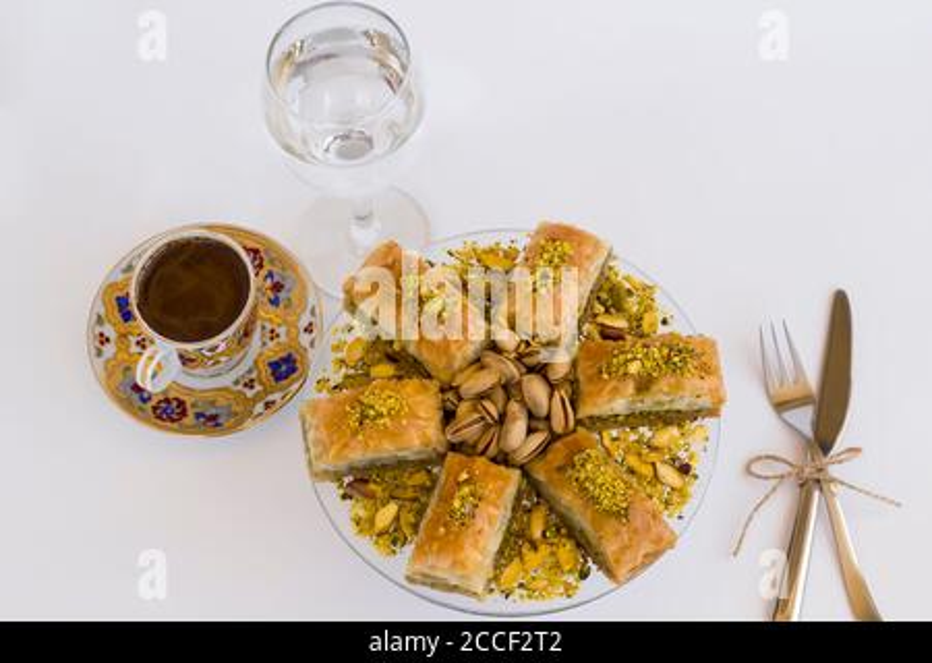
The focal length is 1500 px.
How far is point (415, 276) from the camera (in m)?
0.776
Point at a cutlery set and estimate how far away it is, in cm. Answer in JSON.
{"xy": [819, 452], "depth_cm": 81.5}
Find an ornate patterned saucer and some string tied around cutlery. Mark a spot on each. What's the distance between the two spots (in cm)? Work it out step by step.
Ornate patterned saucer: pixel (228, 388), depth ≈ 81.9 cm
String tied around cutlery: pixel (800, 477), depth ≈ 81.4 cm
Difference in the image plane ≈ 31.5 cm
Depth difference = 81.9 - 81.4 = 0.5 cm
Distance = sqrt(difference in the image plane^2 + depth difference^2) = sqrt(31.5^2 + 0.5^2) = 31.5 cm
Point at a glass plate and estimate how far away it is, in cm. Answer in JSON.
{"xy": [502, 603], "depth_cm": 74.7}
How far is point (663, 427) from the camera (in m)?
0.781
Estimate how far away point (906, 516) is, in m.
0.821
